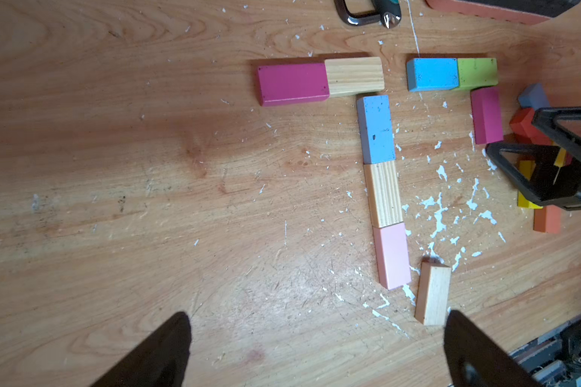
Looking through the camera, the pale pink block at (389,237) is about 25.2 cm away.
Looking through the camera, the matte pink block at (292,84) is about 21.6 cm away.
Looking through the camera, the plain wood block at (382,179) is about 24.8 cm away.
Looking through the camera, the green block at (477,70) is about 28.7 cm away.
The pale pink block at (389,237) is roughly 3.3 cm across.
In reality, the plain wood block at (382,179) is 3.3 cm wide.
